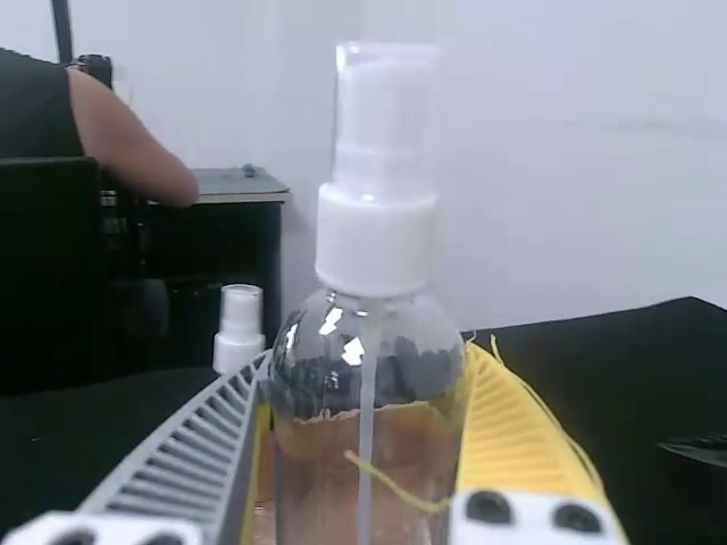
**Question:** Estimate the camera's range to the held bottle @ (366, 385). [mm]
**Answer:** 101

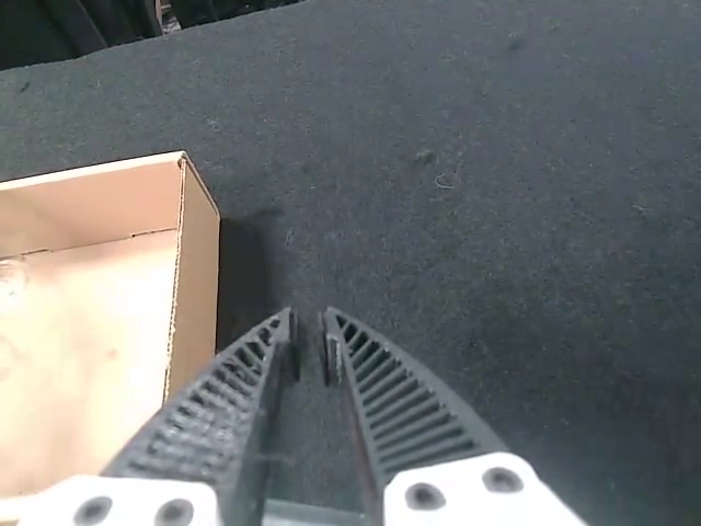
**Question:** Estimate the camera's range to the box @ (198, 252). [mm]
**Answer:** 207

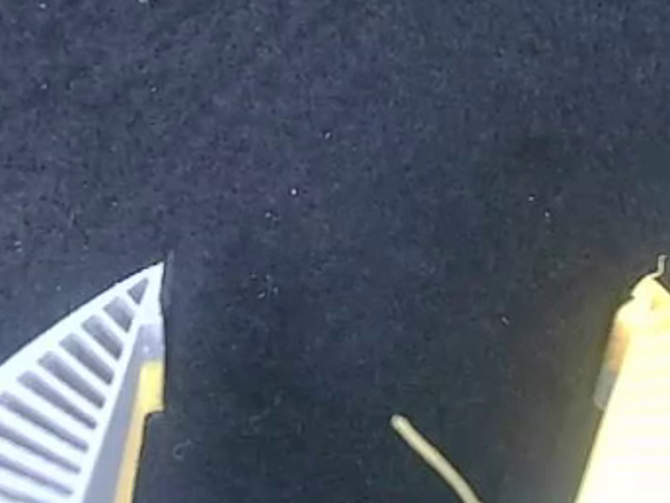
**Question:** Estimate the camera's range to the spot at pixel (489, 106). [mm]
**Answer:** 179

